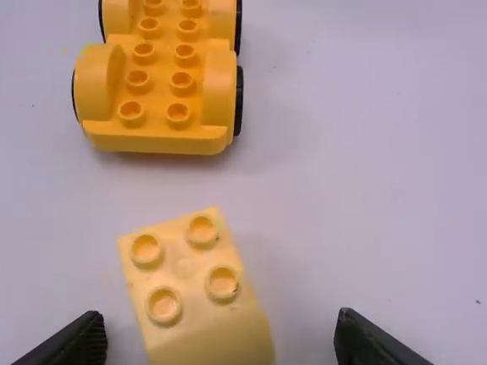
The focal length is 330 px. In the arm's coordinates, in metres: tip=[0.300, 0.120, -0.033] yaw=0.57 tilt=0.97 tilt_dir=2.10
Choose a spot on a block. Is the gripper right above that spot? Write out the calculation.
Block: pixel (184, 269)
Spot straight below the gripper: (219, 328)
Gap right in the picture ≈ -0.011 m
Gap up in the picture ≈ 0.013 m
Picture right, in the arm's axes = (cos(yaw), sin(yaw)) = (cos(0.57), sin(0.57)) = (0.842, 0.540)
Picture up, in the arm's axes = (-sin(yaw), cos(yaw)) = (-0.540, 0.842)
Move = gap right · picture right + gap up · picture up = -0.011 · (0.842, 0.540) + 0.013 · (-0.540, 0.842) = (-0.016, 0.005) m
New position = tip + move = (0.300, 0.120) + (-0.016, 0.005) = (0.284, 0.125) m
Distance to move = √((-0.016)² + 0.005²) = 0.017 m
Lined up (within 0.02 m)? 0.017 < 0.02, so yes
